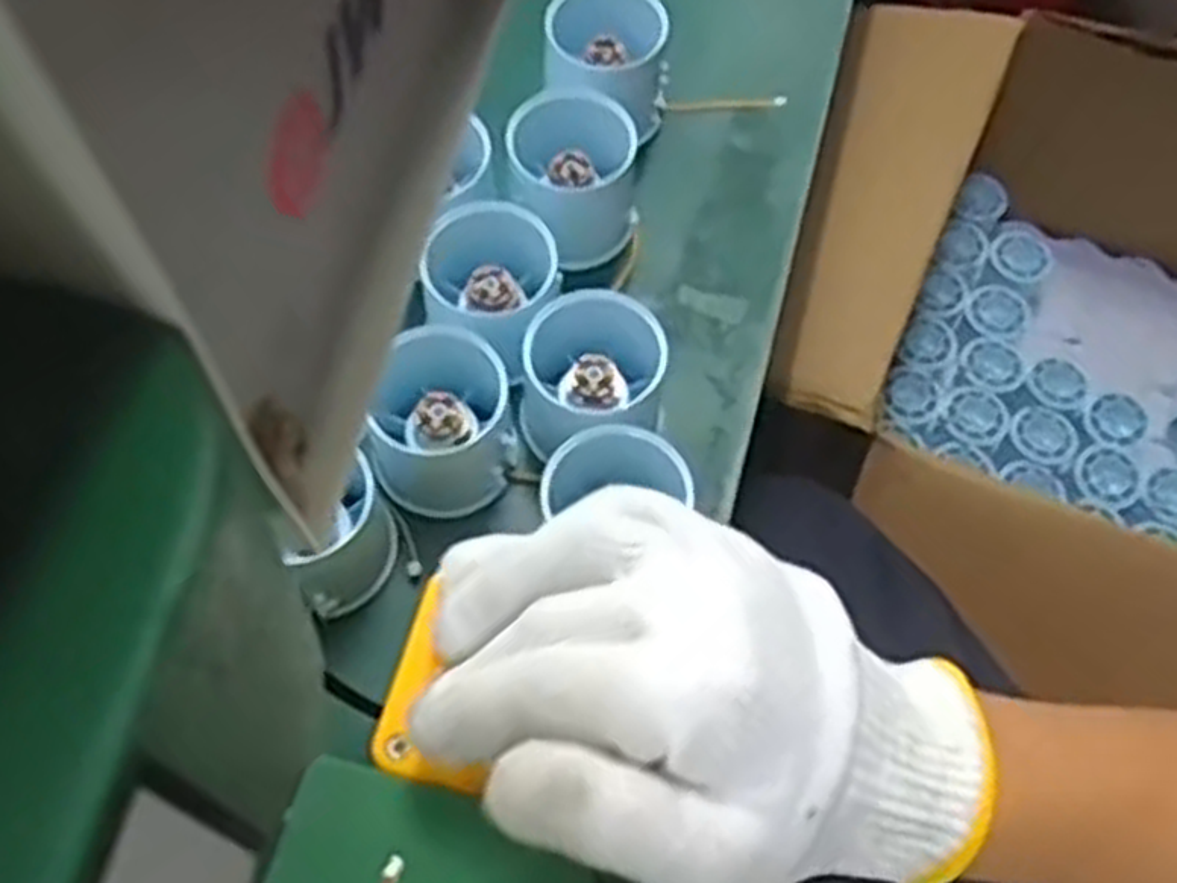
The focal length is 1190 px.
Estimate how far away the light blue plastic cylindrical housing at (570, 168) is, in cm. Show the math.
Opposite edges: (570, 87), (570, 271)
True span ≈ 7.4 cm
Apparent span = 271 − 87 = 184 px
Distance from the camera = focal length × true span ÷ apparent span = 1190 × 7.4 ÷ 184 = 47.9 cm
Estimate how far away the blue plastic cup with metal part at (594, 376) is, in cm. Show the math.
Opposite edges: (544, 306), (544, 463)
True span ≈ 5.9 cm
Apparent span = 463 − 306 = 157 px
Distance from the camera = focal length × true span ÷ apparent span = 1190 × 5.9 ÷ 157 = 44.7 cm
